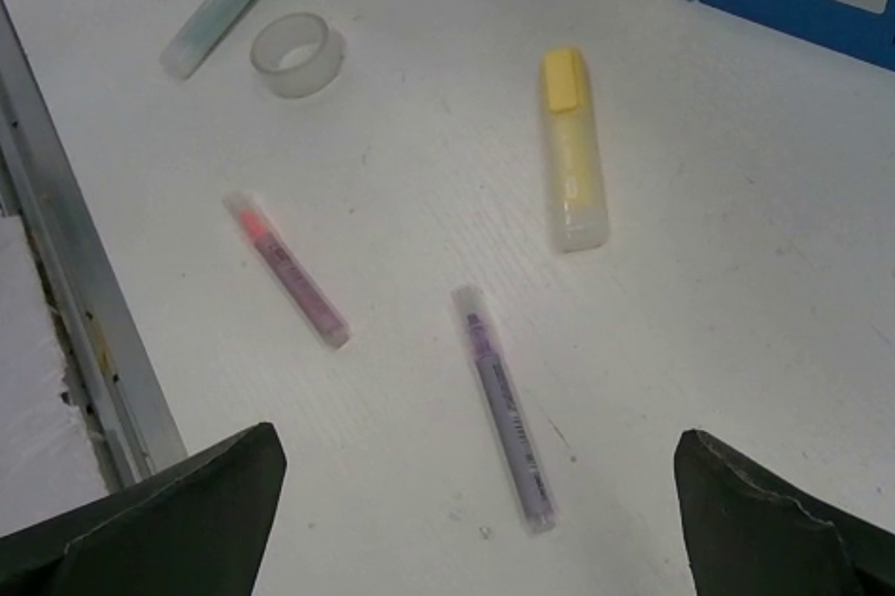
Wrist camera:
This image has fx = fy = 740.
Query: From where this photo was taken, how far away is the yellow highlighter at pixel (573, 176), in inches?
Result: ~13.9 in
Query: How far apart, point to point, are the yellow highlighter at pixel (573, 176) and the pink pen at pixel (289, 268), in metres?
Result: ~0.153 m
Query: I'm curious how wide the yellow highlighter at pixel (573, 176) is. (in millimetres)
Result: ~25 mm
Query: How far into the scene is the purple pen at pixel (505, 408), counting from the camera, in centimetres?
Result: ~32.5 cm
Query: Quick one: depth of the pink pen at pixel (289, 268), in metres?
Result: ~0.383 m
